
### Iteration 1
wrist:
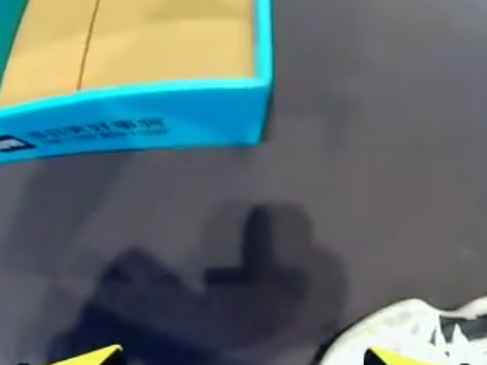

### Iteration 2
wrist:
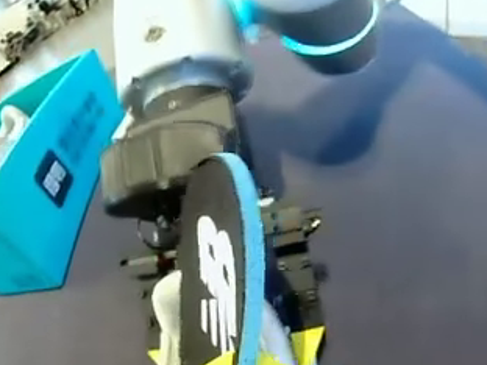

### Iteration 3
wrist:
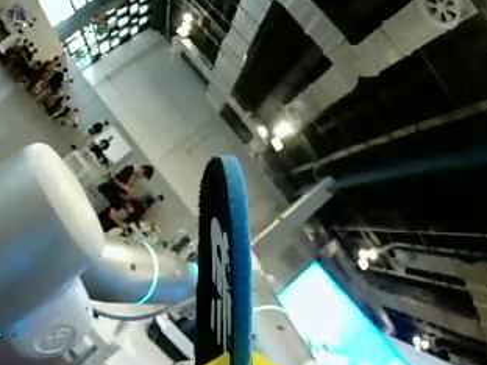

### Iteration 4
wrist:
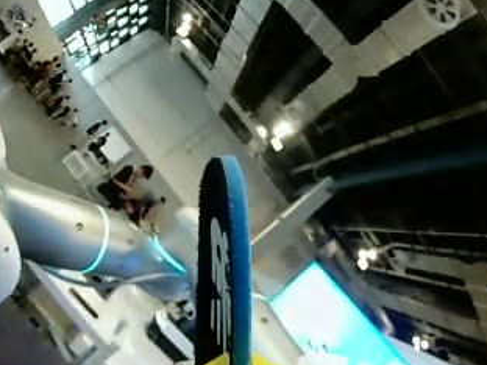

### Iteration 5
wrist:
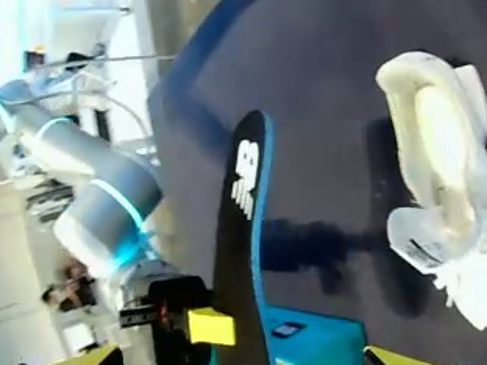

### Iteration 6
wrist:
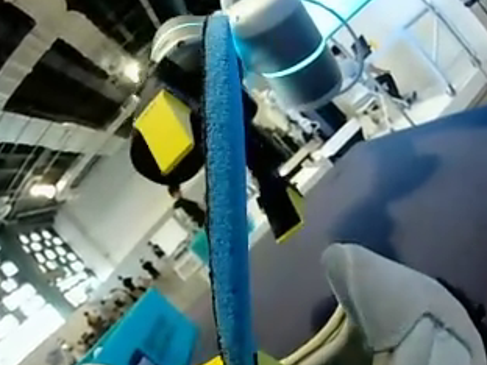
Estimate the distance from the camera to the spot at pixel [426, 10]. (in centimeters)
251.9
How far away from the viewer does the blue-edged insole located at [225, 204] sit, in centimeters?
8.1
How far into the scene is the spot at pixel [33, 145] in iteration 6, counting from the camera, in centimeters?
659.5
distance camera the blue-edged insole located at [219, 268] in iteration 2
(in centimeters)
11.2
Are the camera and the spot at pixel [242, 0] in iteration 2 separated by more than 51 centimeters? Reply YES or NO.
NO.
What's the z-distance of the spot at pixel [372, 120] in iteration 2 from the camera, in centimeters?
37.7
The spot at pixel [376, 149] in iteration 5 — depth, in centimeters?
40.2
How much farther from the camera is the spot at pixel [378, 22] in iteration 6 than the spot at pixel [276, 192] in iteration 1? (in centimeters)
275.0
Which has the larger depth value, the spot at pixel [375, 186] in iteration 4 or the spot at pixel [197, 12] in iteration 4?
spot at pixel [197, 12] in iteration 4
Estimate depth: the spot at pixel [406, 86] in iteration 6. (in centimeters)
358.6
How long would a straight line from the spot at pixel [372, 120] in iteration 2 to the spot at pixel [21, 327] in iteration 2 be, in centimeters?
48.9
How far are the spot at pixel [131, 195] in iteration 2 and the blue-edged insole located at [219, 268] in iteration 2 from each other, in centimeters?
5.5
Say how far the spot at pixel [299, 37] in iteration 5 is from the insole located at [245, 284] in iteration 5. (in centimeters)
40.5
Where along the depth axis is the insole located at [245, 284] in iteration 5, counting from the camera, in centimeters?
20.8
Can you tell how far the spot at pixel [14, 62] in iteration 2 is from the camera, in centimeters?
599.4
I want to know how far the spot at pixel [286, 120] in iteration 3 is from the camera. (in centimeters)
781.6
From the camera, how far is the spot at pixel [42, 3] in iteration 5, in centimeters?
255.8
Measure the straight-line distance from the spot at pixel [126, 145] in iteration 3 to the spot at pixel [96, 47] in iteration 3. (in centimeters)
348.9
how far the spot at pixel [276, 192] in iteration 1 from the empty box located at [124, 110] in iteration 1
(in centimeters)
17.4
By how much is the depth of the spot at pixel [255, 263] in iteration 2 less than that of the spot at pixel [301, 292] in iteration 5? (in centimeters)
46.5
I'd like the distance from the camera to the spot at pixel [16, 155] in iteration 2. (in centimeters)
29.4
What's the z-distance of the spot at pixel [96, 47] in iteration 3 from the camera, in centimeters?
846.5
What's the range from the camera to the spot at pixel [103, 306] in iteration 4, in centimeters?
155.6
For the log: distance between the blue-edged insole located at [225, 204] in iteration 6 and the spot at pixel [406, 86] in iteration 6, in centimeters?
420.9
